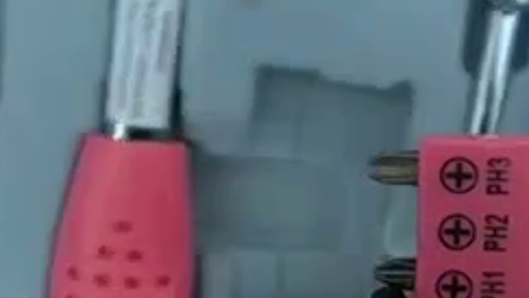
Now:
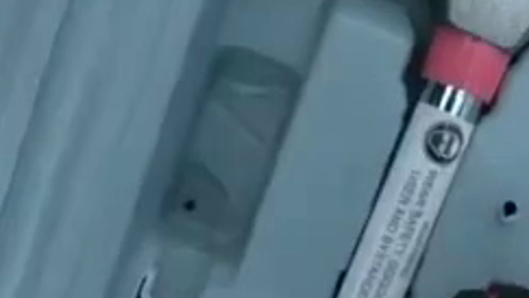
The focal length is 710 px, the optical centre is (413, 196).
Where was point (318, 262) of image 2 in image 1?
[75, 76]
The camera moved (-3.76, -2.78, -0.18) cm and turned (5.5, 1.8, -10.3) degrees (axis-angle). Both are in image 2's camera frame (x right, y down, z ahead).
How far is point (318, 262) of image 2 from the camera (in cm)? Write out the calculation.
In image 1: (75, 76)
Lens distortion: small
Corrected for the turn = (75, 76) rotated by (-5.5, -1.8, 10.3) degrees = (74, 83)
Parallax in x = 74 − 318 = -244 px
Pixels from centre = 74 − 413 = -339 px
Depth = (focal length × move right − pixels from centre × move ahead) ÷ parallax = (710 × (-3.76) − (-339) × (-0.18)) ÷ (-244) = (-2669.6 − 61.02) ÷ (-244) = -2730.62 ÷ (-244) = 11.2 cm
